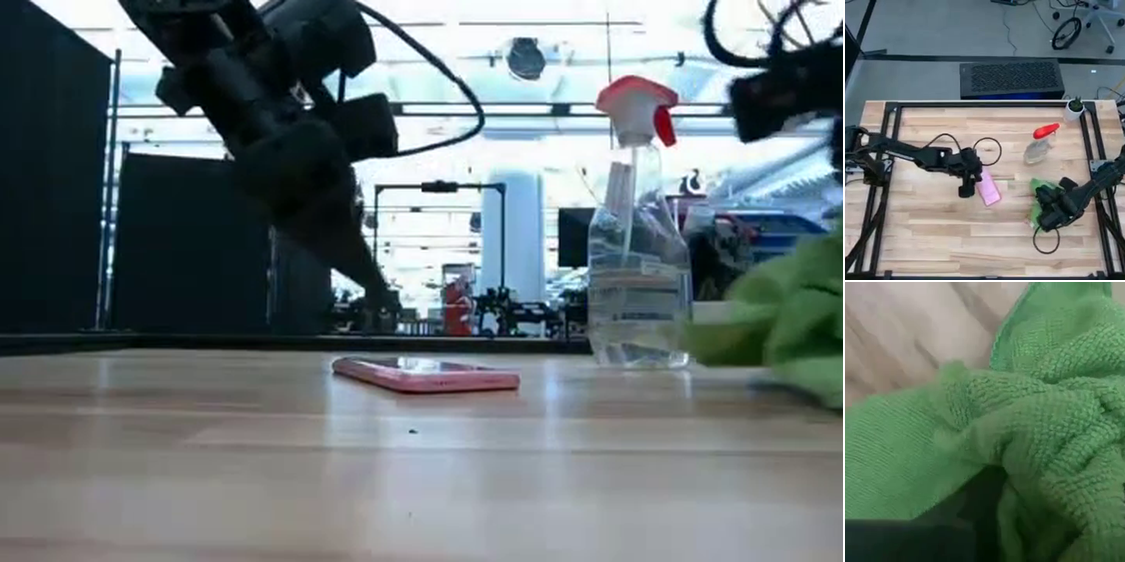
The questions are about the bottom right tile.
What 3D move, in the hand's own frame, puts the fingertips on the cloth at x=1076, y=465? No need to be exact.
right 9 millimetres, up 16 millimetres, back 26 millimetres
